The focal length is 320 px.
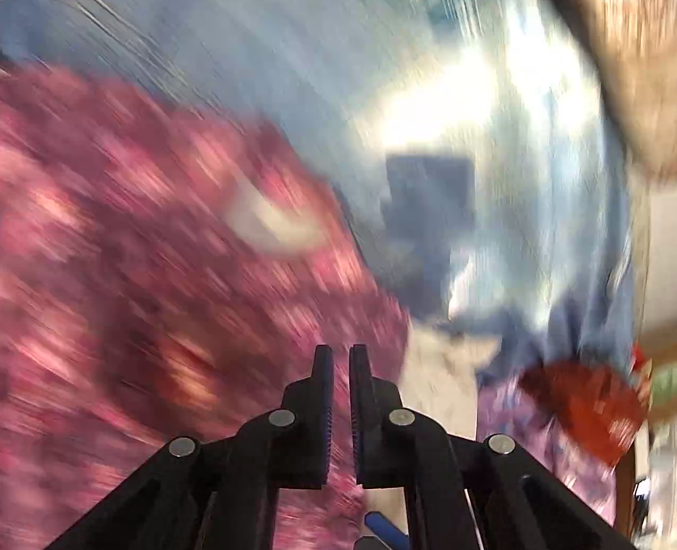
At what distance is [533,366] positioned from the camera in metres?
0.556

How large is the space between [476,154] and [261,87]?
8.18 inches

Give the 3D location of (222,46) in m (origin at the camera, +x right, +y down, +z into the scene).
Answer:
(-0.089, -0.172, 0.188)

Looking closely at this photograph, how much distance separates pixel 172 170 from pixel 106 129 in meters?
0.063

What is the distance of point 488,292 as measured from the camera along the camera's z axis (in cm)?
40.0

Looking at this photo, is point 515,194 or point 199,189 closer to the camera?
point 199,189

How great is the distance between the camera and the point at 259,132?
0.234 meters

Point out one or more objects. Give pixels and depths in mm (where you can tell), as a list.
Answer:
- lilac patterned cloth [525, 416]: 484 mm
- beige fuzzy pillow [640, 74]
- red cloth [593, 400]: 437 mm

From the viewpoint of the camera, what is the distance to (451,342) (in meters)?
0.424

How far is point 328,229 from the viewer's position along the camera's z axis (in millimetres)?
292

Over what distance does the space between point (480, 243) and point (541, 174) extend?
110 millimetres

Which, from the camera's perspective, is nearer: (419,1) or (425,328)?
(419,1)

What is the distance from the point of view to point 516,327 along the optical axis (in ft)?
1.487

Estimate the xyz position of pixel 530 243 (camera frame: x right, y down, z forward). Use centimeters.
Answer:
(23.7, -3.9, 34.8)

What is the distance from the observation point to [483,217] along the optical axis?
1.083 ft

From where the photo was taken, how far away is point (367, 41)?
206mm

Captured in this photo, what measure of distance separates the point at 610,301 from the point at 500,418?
0.321 metres

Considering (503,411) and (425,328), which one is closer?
(425,328)
